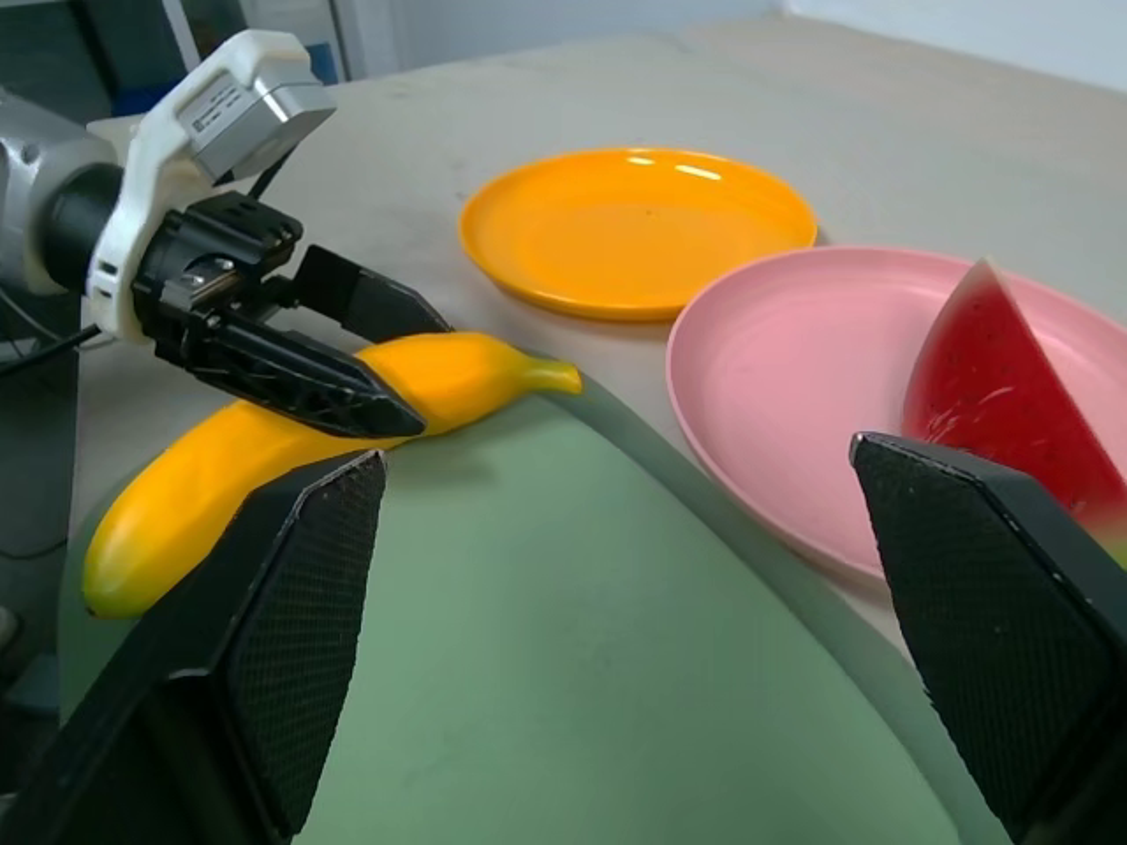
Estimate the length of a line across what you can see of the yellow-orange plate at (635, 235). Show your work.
True size ≈ 19.2 cm
Endpoints: (462, 235), (817, 235)
Size in pixels = 817 - 462 = 355 px
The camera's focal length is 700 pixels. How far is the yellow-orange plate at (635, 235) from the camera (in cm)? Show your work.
Depth = focal length × true size / size in pixels = 700 × 19.2 / 355 = 37.9 cm
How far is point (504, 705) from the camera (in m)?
0.198
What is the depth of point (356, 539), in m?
0.090
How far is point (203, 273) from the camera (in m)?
0.228
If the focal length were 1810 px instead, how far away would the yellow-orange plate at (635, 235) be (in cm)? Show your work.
Depth = focal length × true size / size in pixels = 1810 × 19.2 / 355 = 97.9 cm
